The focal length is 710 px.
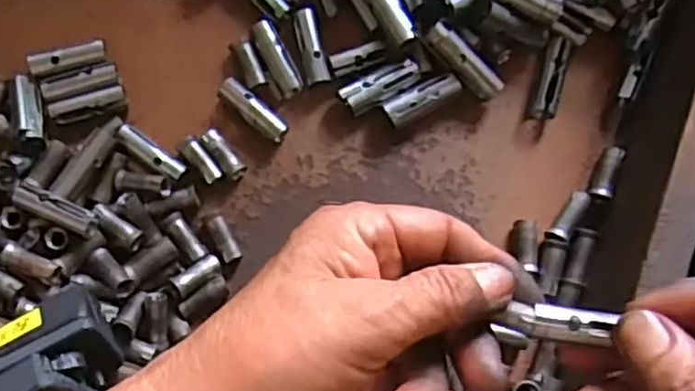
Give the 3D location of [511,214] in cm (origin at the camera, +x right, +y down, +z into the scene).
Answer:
(7.5, 0.9, 34.1)

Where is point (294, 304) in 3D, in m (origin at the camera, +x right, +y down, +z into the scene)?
(-0.017, 0.034, 0.216)

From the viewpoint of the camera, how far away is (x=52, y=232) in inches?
11.88

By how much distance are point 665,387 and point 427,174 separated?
0.505ft

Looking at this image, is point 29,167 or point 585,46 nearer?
point 29,167

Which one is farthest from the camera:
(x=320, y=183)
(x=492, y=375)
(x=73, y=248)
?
(x=320, y=183)

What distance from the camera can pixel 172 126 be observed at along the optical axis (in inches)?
13.24

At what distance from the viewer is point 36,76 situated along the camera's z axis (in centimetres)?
32.7

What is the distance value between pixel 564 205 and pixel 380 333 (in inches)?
6.30

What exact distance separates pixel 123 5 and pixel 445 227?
7.98 inches

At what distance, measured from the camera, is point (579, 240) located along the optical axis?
0.335 meters

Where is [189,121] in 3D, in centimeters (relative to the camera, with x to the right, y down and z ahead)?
(-7.6, -3.5, 33.8)

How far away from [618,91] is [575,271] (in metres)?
0.089

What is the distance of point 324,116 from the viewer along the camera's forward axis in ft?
1.132

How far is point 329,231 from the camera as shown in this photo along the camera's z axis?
237 mm

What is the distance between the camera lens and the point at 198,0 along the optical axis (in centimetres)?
35.2

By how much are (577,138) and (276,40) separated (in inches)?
5.88

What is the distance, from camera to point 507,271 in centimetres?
24.5

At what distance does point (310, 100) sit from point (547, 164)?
11.6cm

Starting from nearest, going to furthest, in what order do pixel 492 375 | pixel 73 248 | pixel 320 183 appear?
pixel 492 375
pixel 73 248
pixel 320 183

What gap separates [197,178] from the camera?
327mm

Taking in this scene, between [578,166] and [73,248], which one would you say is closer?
[73,248]

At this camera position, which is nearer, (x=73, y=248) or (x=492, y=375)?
(x=492, y=375)
